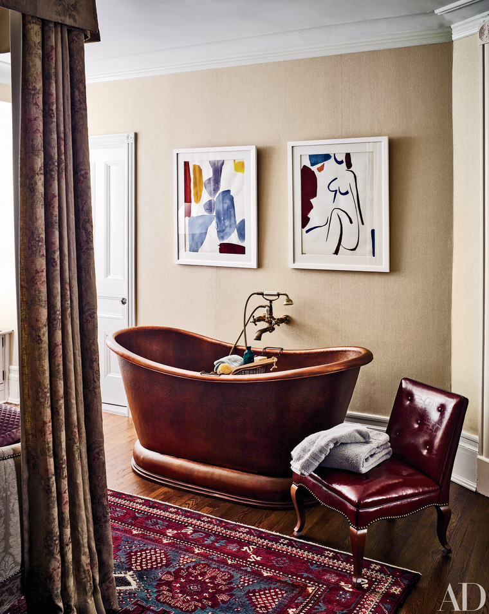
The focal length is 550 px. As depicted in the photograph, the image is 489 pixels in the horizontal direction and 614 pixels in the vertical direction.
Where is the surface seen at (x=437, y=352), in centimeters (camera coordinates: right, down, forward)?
(121, 29, 341)

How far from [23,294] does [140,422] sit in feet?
5.41

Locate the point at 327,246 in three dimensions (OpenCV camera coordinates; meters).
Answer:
(0.56, -0.41, 3.66)

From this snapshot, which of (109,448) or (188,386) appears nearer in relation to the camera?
(188,386)

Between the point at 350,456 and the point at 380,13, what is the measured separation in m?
2.53

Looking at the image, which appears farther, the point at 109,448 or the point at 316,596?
the point at 109,448

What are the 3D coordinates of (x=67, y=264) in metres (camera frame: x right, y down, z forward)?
(-0.61, -0.15, 1.88)

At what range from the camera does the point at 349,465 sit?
2414 mm

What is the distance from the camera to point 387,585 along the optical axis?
225 centimetres

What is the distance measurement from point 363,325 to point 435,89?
1516 mm

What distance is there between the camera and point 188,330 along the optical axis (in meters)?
4.25

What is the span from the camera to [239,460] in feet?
9.80

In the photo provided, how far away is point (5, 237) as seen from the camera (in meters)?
4.77

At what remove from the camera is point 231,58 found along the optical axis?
3875mm

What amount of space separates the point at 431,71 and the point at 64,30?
2.32 metres

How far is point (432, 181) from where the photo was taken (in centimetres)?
336

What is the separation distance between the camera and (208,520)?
9.14ft

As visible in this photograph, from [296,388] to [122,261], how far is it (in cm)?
228

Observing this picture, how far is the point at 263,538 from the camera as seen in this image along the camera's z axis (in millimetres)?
2605

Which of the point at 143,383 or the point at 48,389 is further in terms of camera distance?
the point at 143,383

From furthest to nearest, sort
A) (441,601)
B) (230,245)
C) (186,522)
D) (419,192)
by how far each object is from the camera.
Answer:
(230,245), (419,192), (186,522), (441,601)

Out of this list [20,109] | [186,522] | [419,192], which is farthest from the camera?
[419,192]

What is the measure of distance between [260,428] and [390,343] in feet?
3.83
